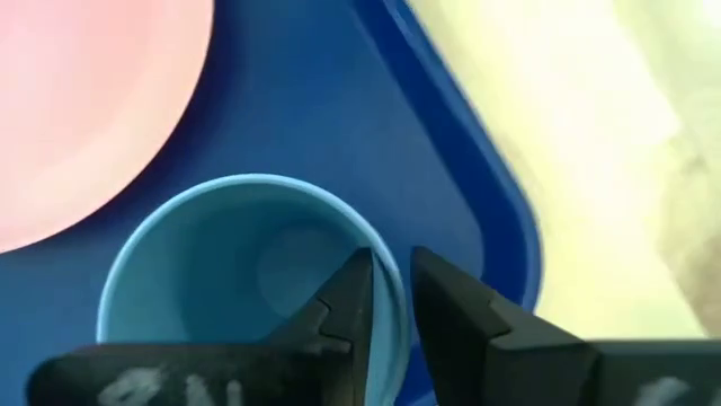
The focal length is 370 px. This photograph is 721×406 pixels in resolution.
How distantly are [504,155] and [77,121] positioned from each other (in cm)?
22.6

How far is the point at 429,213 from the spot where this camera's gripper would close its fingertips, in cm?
9.0

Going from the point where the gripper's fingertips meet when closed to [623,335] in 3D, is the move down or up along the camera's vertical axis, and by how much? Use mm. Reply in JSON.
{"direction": "down", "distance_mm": 53}

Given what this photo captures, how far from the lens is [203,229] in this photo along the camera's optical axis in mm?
120

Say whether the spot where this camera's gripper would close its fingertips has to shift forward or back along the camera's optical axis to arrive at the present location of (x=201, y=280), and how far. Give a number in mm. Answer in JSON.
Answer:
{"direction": "forward", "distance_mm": 23}

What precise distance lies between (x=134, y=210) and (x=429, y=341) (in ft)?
0.57

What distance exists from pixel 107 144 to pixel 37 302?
0.296 ft

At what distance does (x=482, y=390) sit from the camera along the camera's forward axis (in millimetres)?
61

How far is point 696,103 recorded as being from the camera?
0.672 feet

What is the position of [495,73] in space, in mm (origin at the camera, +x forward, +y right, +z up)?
(202, 74, 72)

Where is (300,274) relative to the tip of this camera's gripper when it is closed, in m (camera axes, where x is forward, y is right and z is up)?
(0.065, -0.040, -0.016)

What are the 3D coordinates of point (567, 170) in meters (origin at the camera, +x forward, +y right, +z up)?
(0.199, 0.113, 0.018)

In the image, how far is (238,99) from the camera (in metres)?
0.20

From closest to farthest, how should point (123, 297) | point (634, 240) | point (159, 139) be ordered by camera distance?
1. point (123, 297)
2. point (159, 139)
3. point (634, 240)

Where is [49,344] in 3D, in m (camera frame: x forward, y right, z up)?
(0.184, -0.160, -0.072)

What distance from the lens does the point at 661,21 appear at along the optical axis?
0.682 ft

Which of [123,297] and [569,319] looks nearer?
[123,297]

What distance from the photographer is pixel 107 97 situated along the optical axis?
186 mm

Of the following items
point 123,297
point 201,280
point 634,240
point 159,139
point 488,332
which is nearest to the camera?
point 488,332

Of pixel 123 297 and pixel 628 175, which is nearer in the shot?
pixel 123 297

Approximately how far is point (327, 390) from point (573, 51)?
23.2 cm

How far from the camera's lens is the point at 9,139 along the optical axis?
186 mm

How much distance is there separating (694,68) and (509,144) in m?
0.12

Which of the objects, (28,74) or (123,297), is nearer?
(123,297)

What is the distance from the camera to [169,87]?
179 mm

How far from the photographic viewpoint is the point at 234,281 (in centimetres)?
15.6

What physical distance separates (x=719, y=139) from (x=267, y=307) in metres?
0.26
